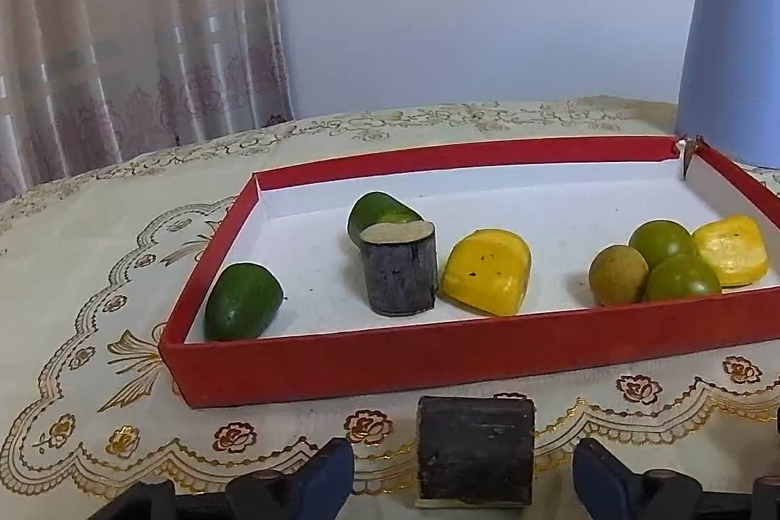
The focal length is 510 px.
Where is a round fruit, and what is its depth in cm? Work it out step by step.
Location: (618, 270)
Opposite edges: (588, 275), (647, 275)
Size in pixels = 647 - 588 = 59 px
Real size ≈ 2.7 cm
Distance = focal length · real size / size in pixels = 510 · 2.7 / 59 = 23.3 cm
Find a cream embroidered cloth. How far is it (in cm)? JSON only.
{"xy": [48, 402], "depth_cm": 19.1}
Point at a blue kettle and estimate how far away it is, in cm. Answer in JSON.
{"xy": [755, 54], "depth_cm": 37.3}
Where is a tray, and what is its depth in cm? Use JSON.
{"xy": [572, 196], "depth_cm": 33.4}
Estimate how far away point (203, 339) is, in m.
0.21
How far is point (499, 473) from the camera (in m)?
0.14
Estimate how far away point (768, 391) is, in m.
0.19
